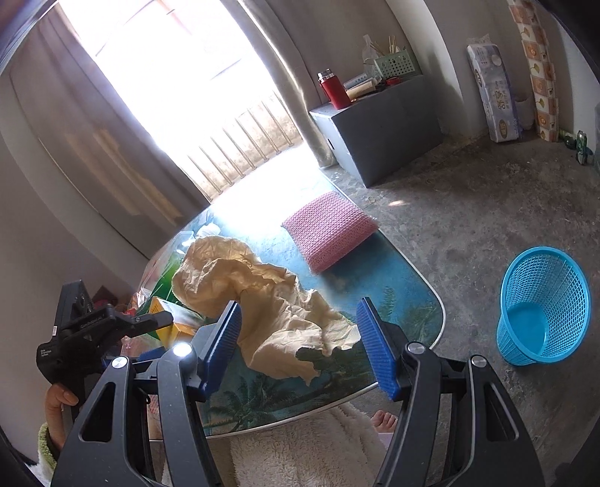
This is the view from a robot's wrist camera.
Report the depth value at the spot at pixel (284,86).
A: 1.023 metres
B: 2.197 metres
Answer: A
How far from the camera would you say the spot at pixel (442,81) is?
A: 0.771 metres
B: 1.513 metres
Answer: A
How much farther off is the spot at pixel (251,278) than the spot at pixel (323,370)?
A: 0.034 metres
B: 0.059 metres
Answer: B
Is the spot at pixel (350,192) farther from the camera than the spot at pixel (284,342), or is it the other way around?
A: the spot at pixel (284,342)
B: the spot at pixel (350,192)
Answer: B
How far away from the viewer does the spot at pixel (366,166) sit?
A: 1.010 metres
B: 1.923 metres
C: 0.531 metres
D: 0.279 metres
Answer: A
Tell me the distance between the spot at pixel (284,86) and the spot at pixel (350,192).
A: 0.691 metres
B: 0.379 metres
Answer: A
